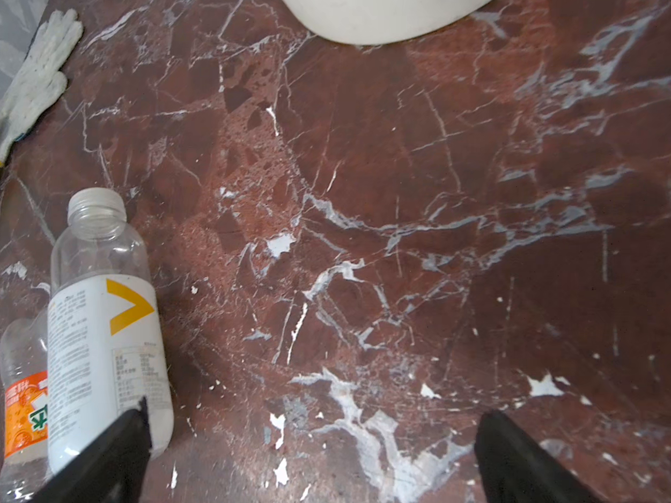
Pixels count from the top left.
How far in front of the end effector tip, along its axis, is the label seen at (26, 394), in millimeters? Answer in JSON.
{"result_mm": 105}
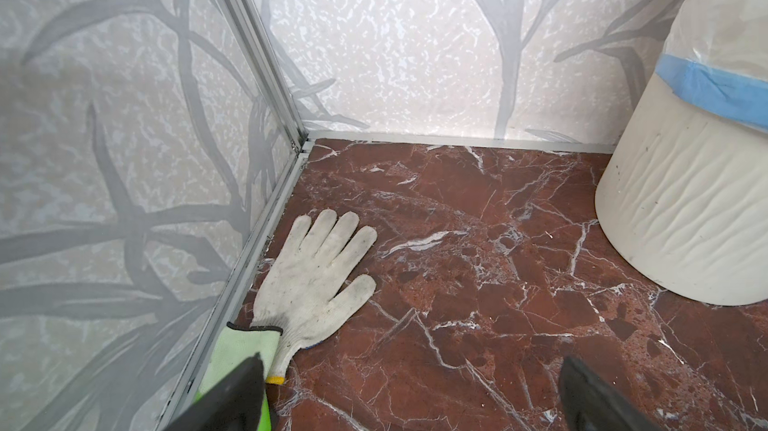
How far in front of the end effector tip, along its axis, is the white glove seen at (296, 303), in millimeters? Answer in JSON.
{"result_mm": 224}
